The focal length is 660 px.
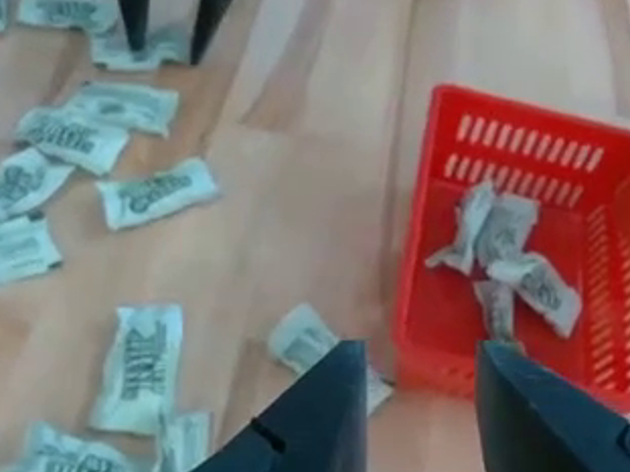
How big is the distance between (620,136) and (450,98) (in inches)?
3.42

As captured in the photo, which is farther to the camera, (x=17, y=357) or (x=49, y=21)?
(x=49, y=21)

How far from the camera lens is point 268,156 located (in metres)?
0.360

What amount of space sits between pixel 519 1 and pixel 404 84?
5.60 inches

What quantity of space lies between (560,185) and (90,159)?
0.795 ft

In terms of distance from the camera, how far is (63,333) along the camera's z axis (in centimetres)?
28.8

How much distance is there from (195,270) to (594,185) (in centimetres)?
21.0

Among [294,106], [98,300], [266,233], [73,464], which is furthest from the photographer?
[294,106]

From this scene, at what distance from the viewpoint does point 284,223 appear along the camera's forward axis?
335 millimetres

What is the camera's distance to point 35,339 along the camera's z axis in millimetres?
285

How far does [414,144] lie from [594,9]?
220 millimetres

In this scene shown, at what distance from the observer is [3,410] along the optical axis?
0.873 ft

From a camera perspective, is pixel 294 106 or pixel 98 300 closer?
pixel 98 300

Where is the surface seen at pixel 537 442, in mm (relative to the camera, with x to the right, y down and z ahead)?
(26, 24, 75)

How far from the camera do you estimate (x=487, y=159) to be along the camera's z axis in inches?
13.54

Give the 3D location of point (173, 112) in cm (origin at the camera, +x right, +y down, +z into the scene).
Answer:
(-7.6, -6.6, 36.8)

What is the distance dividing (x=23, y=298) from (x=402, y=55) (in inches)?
10.41

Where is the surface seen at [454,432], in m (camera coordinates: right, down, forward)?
(0.060, 0.085, 0.277)

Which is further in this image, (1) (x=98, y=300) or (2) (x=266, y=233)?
(2) (x=266, y=233)

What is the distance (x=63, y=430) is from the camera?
0.863 ft

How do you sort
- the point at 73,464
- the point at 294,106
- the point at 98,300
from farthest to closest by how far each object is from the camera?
the point at 294,106 > the point at 98,300 > the point at 73,464

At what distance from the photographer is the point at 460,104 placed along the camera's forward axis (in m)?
0.326

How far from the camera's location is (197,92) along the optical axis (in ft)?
1.259
